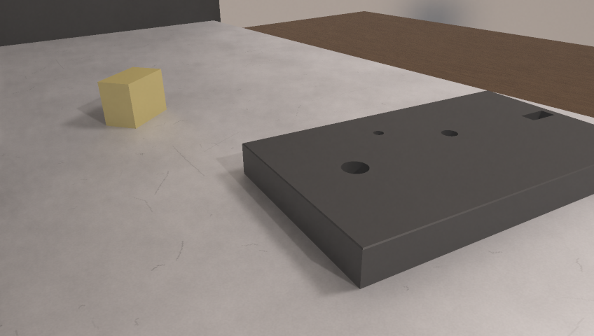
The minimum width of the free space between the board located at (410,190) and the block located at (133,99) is 10 centimetres.
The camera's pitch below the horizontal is 26 deg.
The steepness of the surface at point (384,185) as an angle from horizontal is 0 deg.
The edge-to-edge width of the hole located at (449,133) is 1 centimetre.
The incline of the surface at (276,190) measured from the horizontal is 90 deg.
